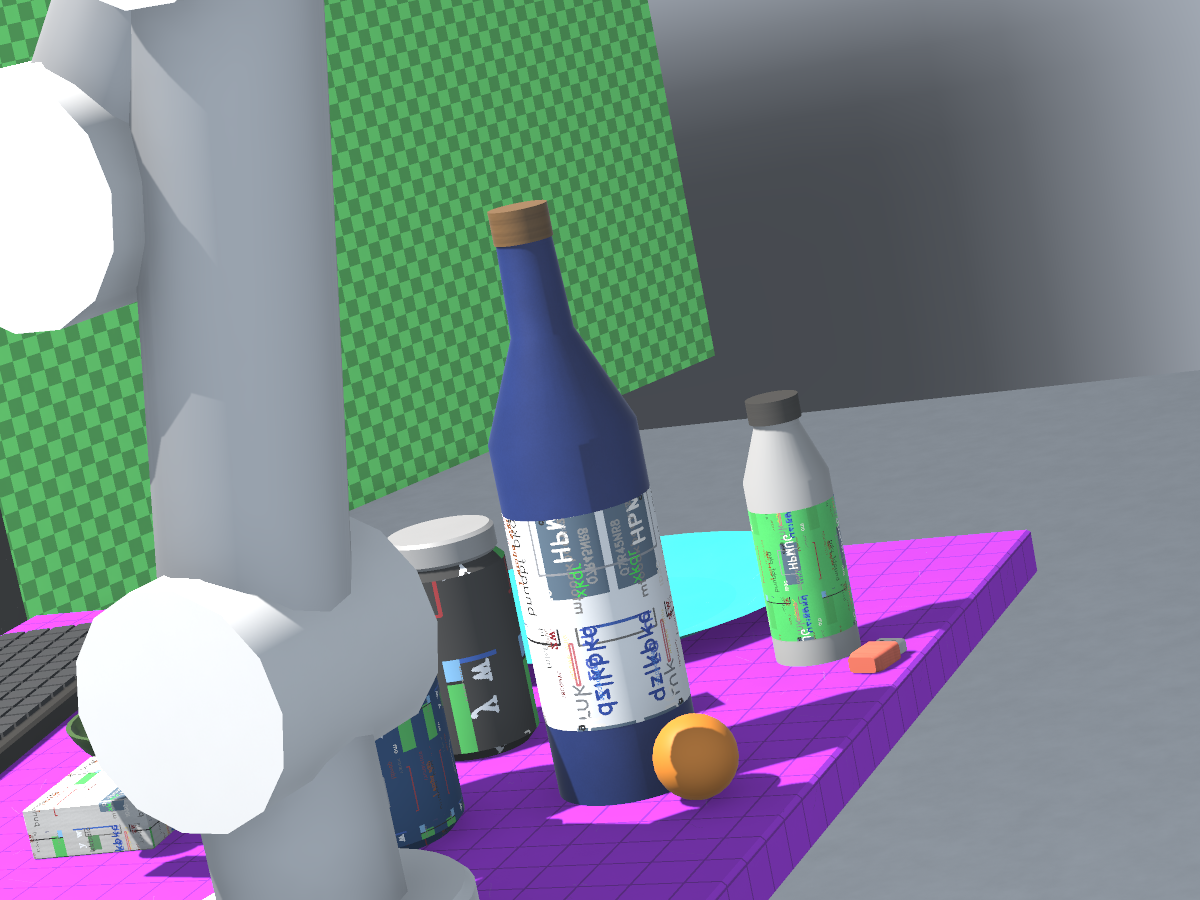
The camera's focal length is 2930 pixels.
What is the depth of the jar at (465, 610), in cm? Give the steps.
Physical size: about 13.1 cm
Opposite edges: (438, 519), (507, 750)
Apparent size = sqrt((507 - 438)^2 + (750 - 519)^2) = 241 px
Distance from the camera = focal length * physical size / apparent size = 2930 * 13.1 / 241 = 159.3 cm
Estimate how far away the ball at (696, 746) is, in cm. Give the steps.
Physical size: about 4.2 cm
Opposite edges: (696, 713), (696, 799)
Apparent size = 799 - 713 = 86 px
Distance from the camera = focal length * physical size / apparent size = 2930 * 4.2 / 86 = 143.1 cm
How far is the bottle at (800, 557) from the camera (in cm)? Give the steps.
Physical size: about 15.5 cm
Opposite edges: (770, 392), (820, 663)
Apparent size = sqrt((820 - 770)^2 + (663 - 392)^2) = 276 px
Distance from the camera = focal length * physical size / apparent size = 2930 * 15.5 / 276 = 164.5 cm
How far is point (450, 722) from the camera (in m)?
1.582
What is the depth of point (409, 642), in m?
1.283
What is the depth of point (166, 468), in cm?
122.3
